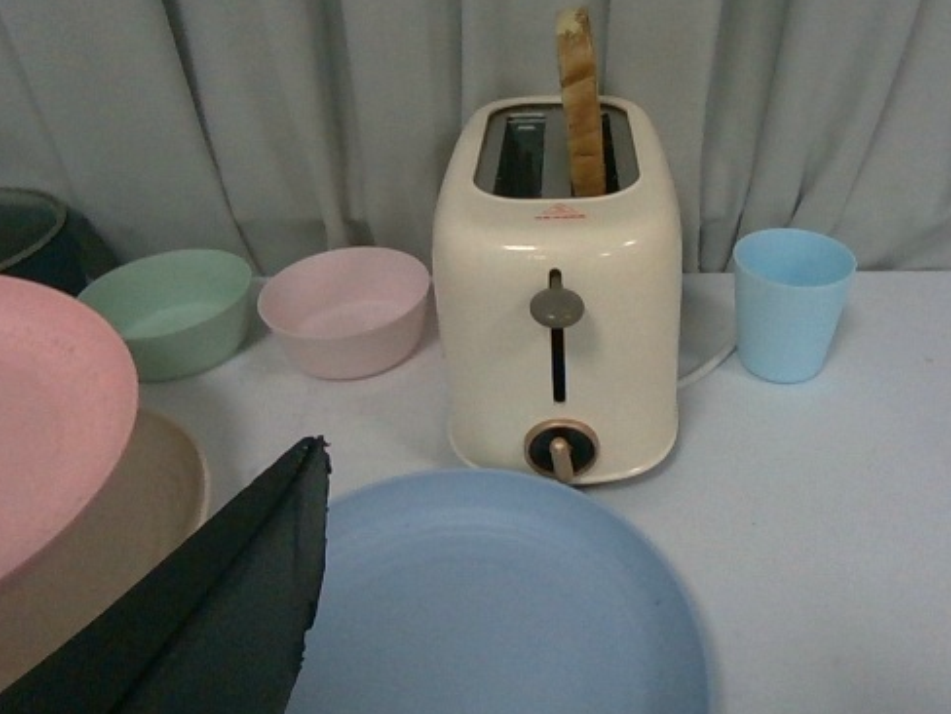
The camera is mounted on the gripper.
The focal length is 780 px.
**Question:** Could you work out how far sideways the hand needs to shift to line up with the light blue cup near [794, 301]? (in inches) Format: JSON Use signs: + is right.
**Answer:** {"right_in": 5.4}

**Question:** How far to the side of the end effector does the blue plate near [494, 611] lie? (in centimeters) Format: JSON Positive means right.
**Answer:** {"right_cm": -3.5}

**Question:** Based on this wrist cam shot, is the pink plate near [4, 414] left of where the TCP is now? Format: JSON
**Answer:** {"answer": true}

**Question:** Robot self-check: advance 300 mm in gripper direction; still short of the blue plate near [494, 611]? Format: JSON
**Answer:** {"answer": false}

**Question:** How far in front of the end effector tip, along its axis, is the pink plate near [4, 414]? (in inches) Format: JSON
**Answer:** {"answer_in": 8.0}

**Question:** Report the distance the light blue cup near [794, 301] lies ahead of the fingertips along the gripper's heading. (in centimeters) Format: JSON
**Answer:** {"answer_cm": 31.9}

